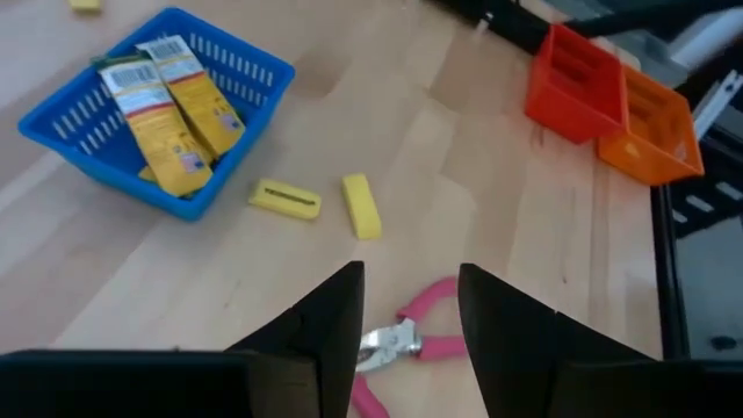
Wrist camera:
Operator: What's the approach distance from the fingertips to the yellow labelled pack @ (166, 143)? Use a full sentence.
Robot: Projected onto the approach axis, the distance from the fingertips to the yellow labelled pack @ (166, 143) comes to 16.5 centimetres.
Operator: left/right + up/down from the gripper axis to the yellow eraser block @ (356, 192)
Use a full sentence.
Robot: It's 2.7 centimetres to the left and 4.1 centimetres down in the gripper's frame.
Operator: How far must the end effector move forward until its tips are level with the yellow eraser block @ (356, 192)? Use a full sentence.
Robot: The approach depth from the fingertips to the yellow eraser block @ (356, 192) is about 22.3 centimetres.
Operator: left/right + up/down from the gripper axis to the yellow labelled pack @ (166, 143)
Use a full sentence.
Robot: To aim the arm at the yellow labelled pack @ (166, 143), jog it 15.7 centimetres to the left and 1.2 centimetres up.
